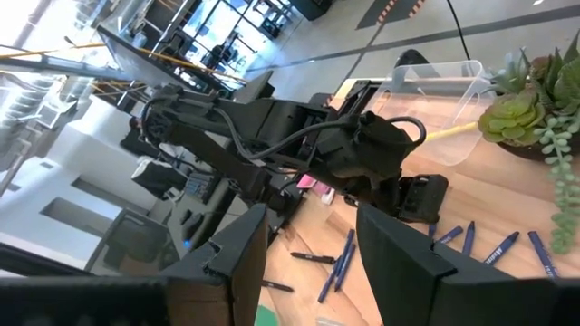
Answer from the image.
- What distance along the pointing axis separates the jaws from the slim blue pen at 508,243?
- 18.2 centimeters
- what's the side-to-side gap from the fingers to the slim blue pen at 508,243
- right by 24.1 centimeters
